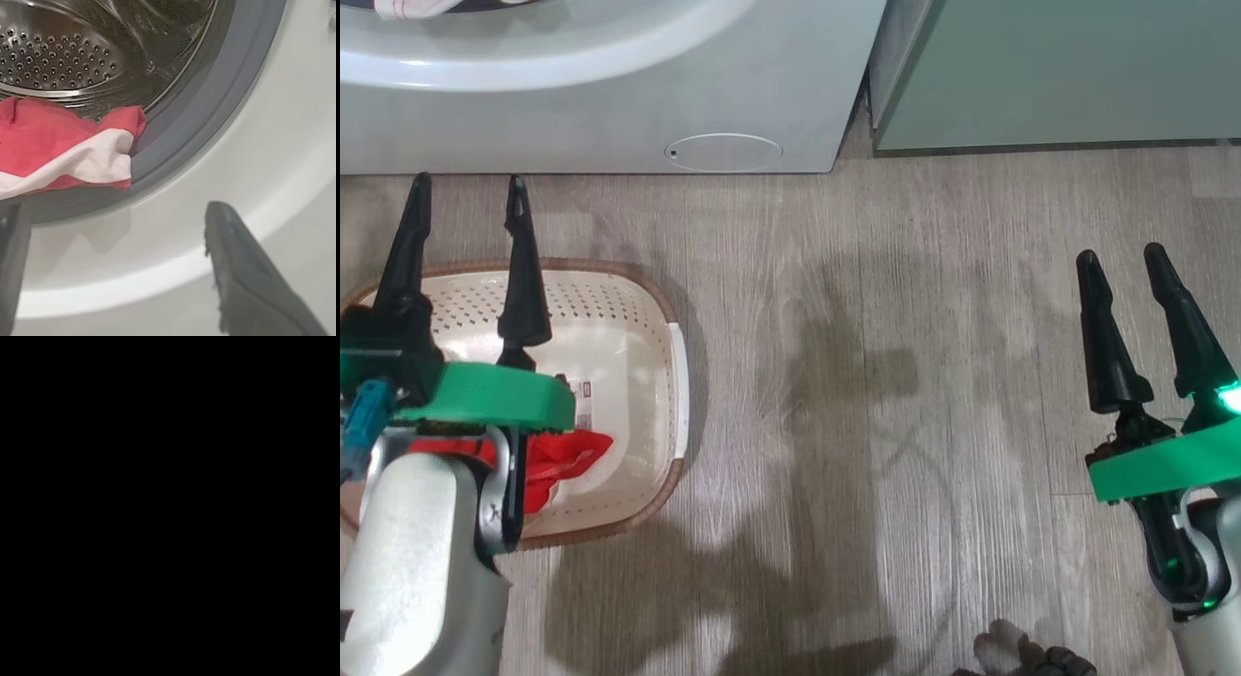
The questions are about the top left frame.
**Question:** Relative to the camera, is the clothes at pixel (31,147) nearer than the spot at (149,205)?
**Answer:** yep

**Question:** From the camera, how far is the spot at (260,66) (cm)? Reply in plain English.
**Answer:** From where the picture was taken, the spot at (260,66) is about 27.2 centimetres away.

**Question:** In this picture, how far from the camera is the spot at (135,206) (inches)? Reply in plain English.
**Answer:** From the viewpoint of this photo, the spot at (135,206) is 12.9 inches away.

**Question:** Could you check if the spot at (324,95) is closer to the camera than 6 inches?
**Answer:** nope

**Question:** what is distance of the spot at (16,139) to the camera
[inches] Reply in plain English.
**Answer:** Looking through the camera, the spot at (16,139) is about 11.1 inches away.

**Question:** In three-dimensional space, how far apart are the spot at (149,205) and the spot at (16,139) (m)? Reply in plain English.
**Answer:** The spot at (149,205) and the spot at (16,139) are 0.105 metres apart.

